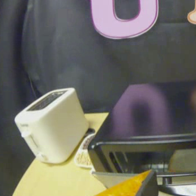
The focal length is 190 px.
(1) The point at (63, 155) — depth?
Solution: 493 mm, roughly.
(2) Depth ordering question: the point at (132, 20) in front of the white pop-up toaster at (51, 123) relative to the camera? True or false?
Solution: False.
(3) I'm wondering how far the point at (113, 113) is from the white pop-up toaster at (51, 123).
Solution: Looks like 264 mm.
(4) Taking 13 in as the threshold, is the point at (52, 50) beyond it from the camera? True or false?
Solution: True.
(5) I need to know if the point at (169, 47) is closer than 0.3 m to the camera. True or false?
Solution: False.
